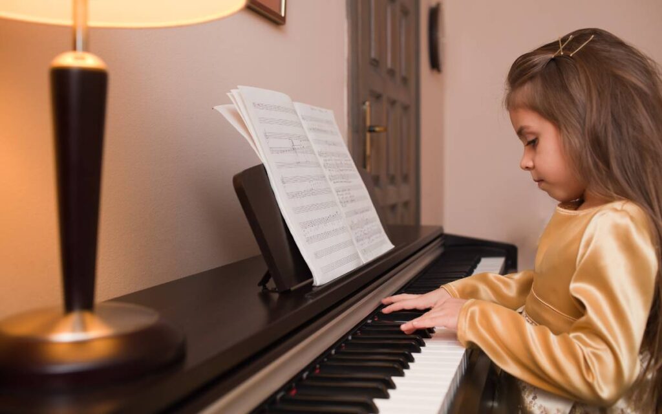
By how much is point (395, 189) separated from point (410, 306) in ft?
7.14

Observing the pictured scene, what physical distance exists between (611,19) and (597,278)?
4113 millimetres

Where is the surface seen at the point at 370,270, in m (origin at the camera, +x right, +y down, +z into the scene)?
(0.10, 0.15, 1.42)

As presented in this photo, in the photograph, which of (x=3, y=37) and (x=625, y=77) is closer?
(x=3, y=37)

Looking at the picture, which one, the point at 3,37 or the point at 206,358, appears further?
the point at 3,37

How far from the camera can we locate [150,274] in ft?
4.47

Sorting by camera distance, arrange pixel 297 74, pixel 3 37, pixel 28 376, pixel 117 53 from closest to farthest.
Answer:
pixel 28 376 < pixel 3 37 < pixel 117 53 < pixel 297 74

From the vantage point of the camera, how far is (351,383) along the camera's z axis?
933mm

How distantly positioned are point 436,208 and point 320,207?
3.54 m

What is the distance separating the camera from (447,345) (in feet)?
3.99

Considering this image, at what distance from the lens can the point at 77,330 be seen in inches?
25.5

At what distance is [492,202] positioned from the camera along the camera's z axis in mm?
4898

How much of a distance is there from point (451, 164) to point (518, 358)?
13.1 ft

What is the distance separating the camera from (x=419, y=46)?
410 cm

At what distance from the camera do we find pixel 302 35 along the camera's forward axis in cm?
224

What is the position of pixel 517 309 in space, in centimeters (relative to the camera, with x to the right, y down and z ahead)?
(54, 30, 173)

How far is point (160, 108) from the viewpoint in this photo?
4.64 ft

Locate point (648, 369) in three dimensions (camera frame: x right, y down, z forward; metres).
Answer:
(0.67, 0.34, 1.25)

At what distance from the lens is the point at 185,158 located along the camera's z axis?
1502 mm

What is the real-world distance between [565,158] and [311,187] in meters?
0.56

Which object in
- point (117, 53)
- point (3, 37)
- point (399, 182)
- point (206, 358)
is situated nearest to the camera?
point (206, 358)

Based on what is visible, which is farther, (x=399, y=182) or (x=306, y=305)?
(x=399, y=182)

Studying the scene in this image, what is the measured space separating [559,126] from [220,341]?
0.89 m
